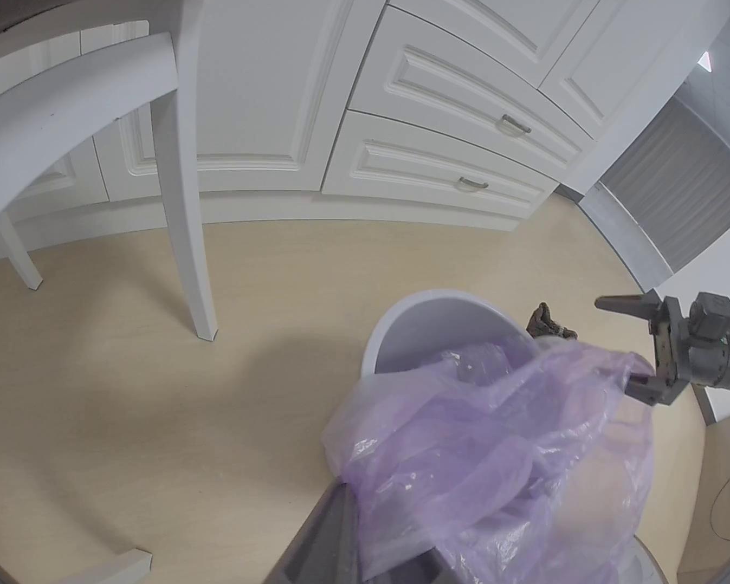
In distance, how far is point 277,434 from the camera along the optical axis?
347 mm

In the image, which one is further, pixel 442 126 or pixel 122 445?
pixel 442 126

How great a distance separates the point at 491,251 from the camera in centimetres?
86.3

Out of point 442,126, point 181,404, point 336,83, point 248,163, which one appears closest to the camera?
point 181,404

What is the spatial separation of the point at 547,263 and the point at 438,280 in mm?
651

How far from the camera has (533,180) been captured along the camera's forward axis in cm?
78.0

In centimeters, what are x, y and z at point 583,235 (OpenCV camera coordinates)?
(141.5, -40.9, 155.6)

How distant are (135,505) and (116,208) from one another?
0.487 metres

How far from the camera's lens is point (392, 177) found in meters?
0.617

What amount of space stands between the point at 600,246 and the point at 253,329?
2225 millimetres

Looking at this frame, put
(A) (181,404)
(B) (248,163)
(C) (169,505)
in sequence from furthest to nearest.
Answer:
(B) (248,163) → (A) (181,404) → (C) (169,505)

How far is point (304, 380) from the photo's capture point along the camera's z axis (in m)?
0.412

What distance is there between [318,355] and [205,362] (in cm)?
17.7

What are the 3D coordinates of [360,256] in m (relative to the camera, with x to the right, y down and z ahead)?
(-0.011, -0.079, 0.627)

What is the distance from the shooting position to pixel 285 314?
47.4 cm

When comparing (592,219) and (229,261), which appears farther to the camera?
(592,219)

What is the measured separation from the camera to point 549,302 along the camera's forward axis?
0.836m

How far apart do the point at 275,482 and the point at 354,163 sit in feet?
1.869

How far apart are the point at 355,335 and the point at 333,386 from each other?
10.6 centimetres

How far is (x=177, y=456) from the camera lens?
281 mm

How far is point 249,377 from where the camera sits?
38.4 cm

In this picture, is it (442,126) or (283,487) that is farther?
(442,126)

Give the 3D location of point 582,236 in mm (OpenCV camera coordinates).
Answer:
(1381, -397, 1530)
